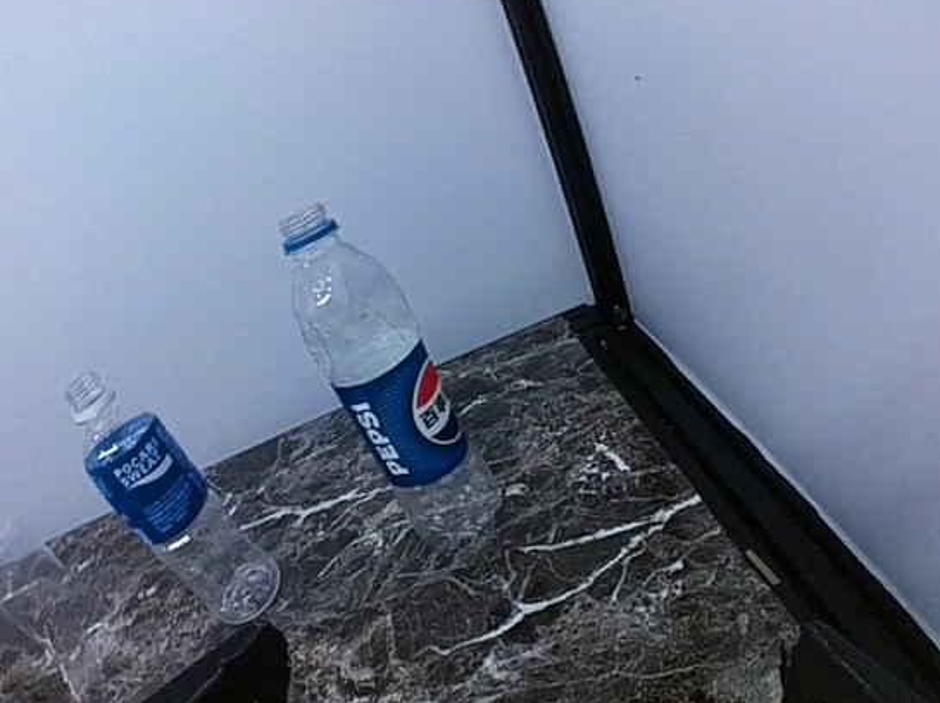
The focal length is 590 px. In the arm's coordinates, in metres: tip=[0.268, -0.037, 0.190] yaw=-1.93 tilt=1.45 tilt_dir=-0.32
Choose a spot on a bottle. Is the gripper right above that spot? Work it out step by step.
Bottle: at (135, 462)
Going straight down, the gripper lands: below the image
Offset right in the image: about -0.265 m
Offset up in the image: about 0.164 m
Image right, in the arm's axes = (cos(yaw), sin(yaw)) = (cos(-1.93), sin(-1.93)) = (-0.352, -0.936)
Image up, in the arm's axes = (-sin(yaw), cos(yaw)) = (0.936, -0.352)
Move = offset right * image right + offset up * image up = -0.265 * (-0.352, -0.936) + 0.164 * (0.936, -0.352) = (0.247, 0.190) m
Goal = tip + move = (0.268, -0.037) + (0.247, 0.190) = (0.515, 0.153) m
Length of the move = sqrt(0.247^2 + 0.190^2) = 0.312 m
Lined up (within 0.02 m)? 0.312 >= 0.02, so no
